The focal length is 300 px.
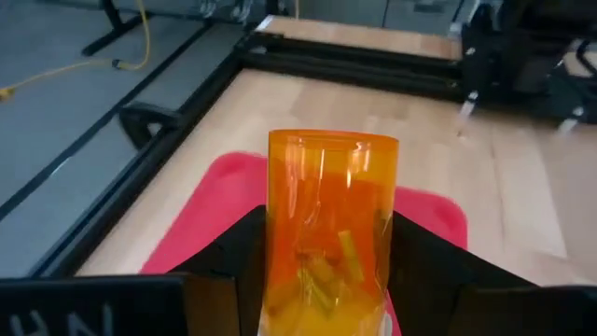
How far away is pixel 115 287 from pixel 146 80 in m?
2.103

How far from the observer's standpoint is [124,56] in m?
2.065

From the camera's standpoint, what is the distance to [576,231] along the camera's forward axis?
257 mm

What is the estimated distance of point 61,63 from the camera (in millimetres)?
2038

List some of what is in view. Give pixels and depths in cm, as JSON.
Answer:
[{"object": "orange bottle", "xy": [330, 237], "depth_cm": 8.5}]

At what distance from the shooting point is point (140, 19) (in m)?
2.402

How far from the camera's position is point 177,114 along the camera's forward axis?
1.095 ft

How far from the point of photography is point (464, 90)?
1.155ft

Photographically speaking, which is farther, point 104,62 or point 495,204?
point 104,62

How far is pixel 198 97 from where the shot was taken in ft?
1.206

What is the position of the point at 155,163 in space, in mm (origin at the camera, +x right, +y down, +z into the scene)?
(-153, -8, 315)

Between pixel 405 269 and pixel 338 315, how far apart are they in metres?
0.023

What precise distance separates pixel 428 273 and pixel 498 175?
0.934 ft

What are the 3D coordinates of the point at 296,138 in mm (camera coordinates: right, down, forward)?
(-1, -9, 86)

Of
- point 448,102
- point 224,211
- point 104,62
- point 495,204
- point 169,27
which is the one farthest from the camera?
point 169,27

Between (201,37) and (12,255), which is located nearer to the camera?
(12,255)

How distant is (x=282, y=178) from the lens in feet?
0.284

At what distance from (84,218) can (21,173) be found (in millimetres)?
1639
